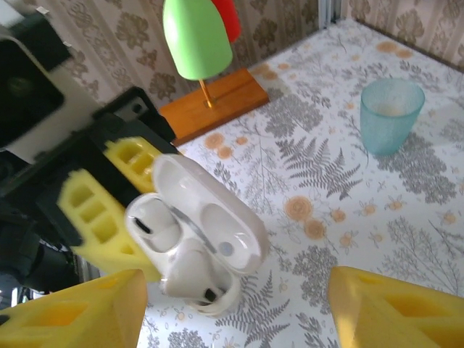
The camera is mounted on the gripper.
Query: If someone accidentally deleted half the image and the cup at [392, 101] vanished, which half went, left or right?
Result: right
Query: If the lid at [233, 232] tows the cup at [392, 101] behind it, which way is the pair heading in the image, left or right?
Result: left
